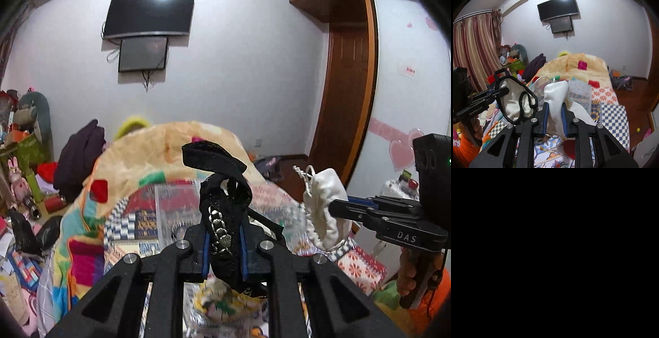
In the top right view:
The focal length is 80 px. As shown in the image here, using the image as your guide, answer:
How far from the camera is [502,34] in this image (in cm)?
159.3

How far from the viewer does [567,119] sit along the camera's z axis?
3.19 inches

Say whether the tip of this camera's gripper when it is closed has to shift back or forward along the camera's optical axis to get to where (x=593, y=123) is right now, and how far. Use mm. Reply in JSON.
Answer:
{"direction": "back", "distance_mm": 25}

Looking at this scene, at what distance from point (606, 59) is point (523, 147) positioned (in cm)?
167.2

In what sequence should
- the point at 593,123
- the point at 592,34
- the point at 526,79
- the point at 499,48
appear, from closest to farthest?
the point at 593,123
the point at 526,79
the point at 592,34
the point at 499,48

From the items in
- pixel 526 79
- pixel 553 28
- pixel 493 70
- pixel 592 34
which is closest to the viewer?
pixel 526 79

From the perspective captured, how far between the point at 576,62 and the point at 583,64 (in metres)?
0.07

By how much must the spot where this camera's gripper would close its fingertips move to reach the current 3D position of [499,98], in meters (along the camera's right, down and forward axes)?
(-0.128, -0.007, 0.026)

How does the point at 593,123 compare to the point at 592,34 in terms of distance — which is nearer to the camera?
the point at 593,123

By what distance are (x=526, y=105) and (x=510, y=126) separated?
118mm

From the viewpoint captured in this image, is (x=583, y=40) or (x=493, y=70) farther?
(x=493, y=70)

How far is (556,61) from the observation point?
80.9cm

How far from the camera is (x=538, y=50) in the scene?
5.342 ft

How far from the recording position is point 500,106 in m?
0.15

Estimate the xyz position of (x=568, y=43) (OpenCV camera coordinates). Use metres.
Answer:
(0.285, -0.795, 1.342)

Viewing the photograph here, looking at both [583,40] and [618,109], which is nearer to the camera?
[618,109]

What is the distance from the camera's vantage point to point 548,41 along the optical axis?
143.6 centimetres

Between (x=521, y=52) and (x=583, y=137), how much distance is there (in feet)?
6.30

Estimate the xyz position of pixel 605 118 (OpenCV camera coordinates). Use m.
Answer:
(0.196, 0.122, 0.233)

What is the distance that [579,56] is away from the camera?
28.48 inches

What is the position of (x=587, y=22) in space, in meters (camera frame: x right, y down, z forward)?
(0.596, -1.098, 0.969)

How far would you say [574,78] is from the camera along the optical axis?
1.762 feet

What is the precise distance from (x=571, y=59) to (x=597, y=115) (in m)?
0.59

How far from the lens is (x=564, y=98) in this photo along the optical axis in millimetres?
117

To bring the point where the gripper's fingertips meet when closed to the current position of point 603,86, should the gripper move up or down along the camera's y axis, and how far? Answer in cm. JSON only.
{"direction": "up", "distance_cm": 3.0}

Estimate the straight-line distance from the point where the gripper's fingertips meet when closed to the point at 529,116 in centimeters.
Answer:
8.0

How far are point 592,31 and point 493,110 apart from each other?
1823 millimetres
